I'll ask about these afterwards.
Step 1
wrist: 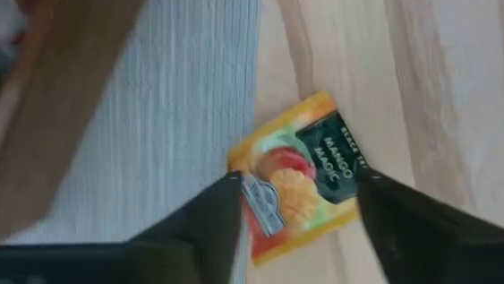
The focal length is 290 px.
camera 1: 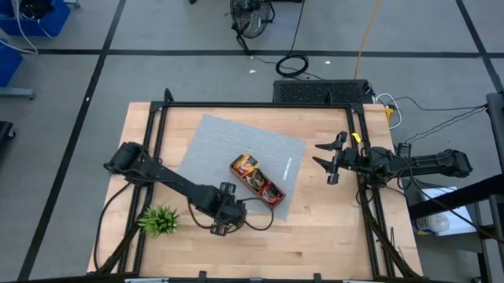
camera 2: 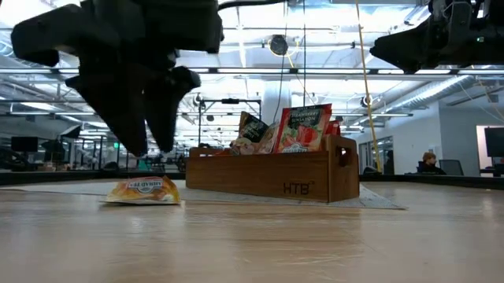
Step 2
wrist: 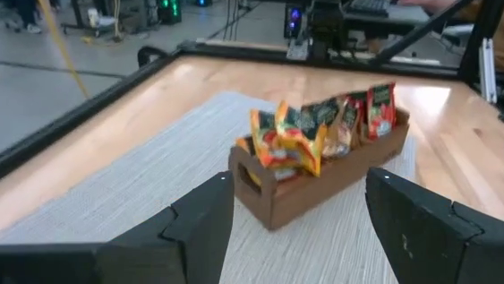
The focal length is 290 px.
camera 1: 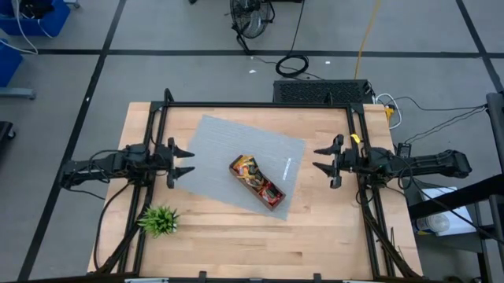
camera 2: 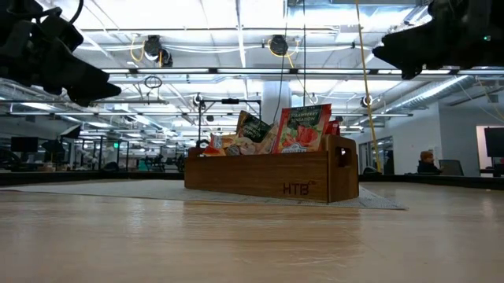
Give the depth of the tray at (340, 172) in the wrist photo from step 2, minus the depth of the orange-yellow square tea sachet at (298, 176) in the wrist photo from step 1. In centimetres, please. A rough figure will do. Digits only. 19
